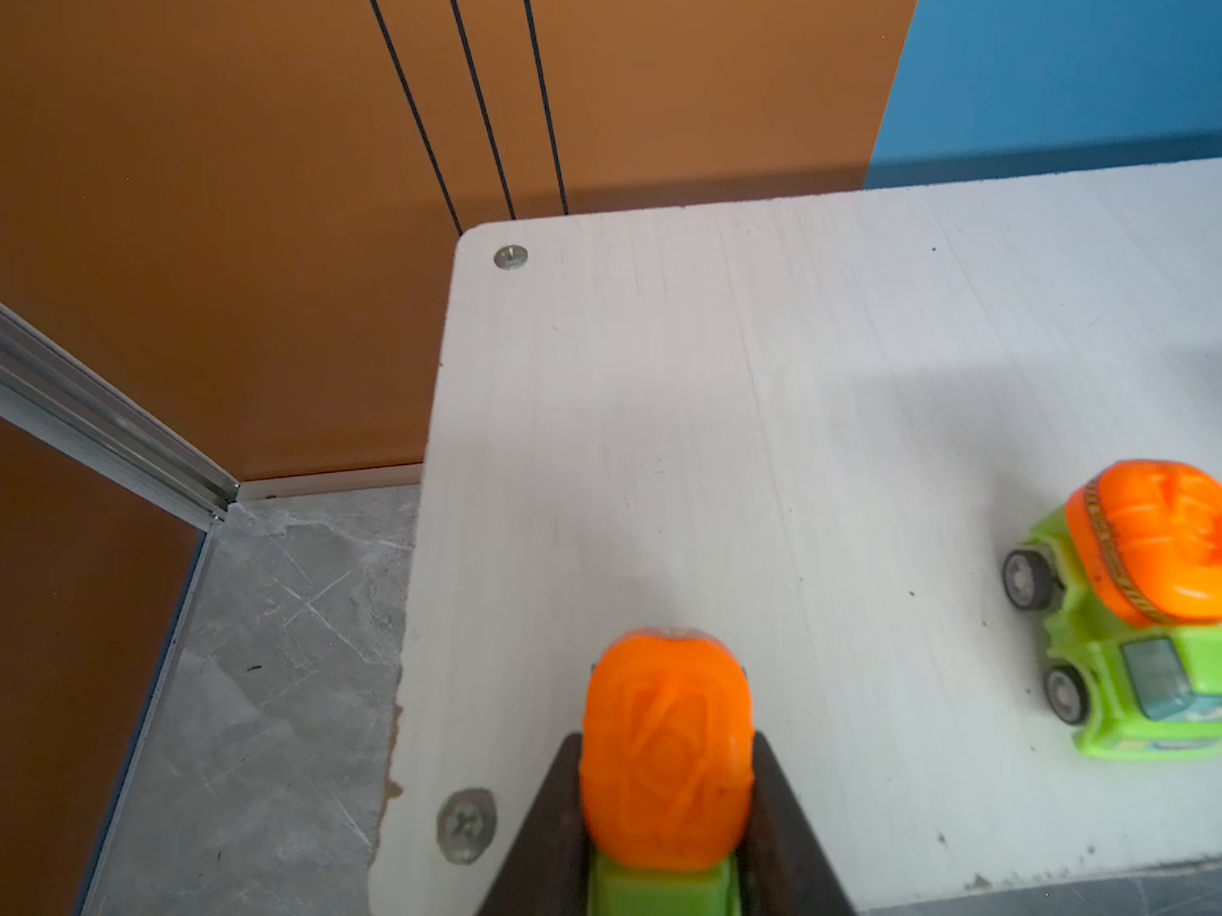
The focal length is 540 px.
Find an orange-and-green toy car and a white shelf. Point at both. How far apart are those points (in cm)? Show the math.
Orange-and-green toy car: pixel (664, 785), depth ≈ 7.4 cm
White shelf: pixel (746, 399), depth ≈ 16.1 cm
Offset in the image plane ≈ 6.2 cm
Depth offset = 16.1 − 7.4 = 8.7 cm
Straight-line distance = √(offset in the image plane² + depth offset²) = √(6.2² + 8.7²) = 10.7 cm
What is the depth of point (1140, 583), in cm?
9.9
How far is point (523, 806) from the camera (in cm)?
11.1
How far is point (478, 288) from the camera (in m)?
0.187
